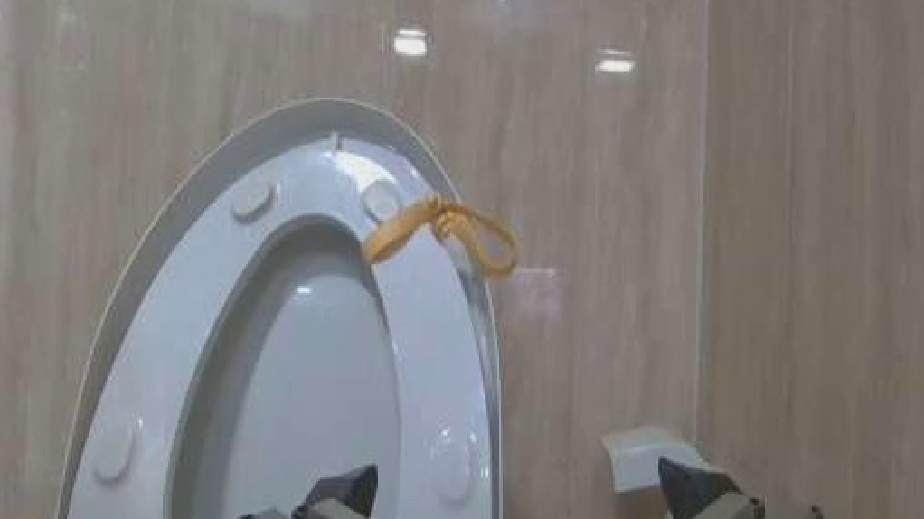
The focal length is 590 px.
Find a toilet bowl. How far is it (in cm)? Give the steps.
Pixel: (263, 364)
Edges: (76, 413), (498, 413)
Apparent size = 498 - 76 = 422 px
True size ≈ 37.6 cm
Depth = focal length · true size / apparent size = 590 · 37.6 / 422 = 52.6 cm
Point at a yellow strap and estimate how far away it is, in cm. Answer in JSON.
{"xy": [451, 219], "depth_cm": 55.1}
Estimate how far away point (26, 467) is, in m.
0.68
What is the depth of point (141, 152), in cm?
71.9
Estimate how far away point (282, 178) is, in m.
0.58
